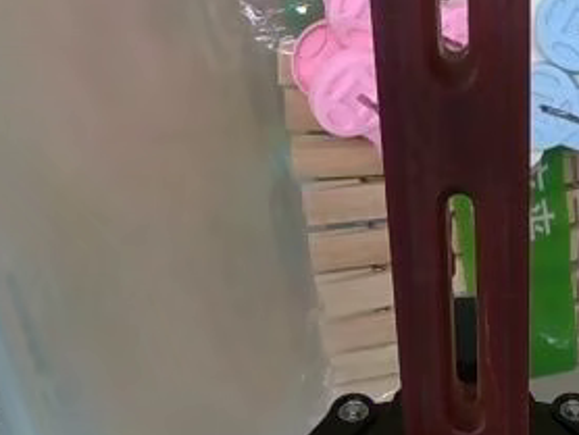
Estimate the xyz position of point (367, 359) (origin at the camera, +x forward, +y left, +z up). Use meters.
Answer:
(0.271, -0.026, -0.047)

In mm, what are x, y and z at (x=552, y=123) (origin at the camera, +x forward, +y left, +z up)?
(224, -74, 27)

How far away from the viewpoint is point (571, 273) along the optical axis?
0.27 meters

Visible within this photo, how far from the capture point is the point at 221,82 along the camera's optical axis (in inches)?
10.29

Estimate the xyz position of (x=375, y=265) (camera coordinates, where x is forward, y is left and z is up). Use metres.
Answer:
(0.256, -0.028, -0.015)

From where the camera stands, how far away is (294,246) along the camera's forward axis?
0.932 feet

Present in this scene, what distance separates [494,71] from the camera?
10.1 centimetres

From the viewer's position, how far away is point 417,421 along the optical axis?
127 millimetres

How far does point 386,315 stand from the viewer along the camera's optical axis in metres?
0.26

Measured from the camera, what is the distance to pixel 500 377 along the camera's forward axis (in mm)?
119

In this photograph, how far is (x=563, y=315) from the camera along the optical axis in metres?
0.27

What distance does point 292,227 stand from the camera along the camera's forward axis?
0.922ft
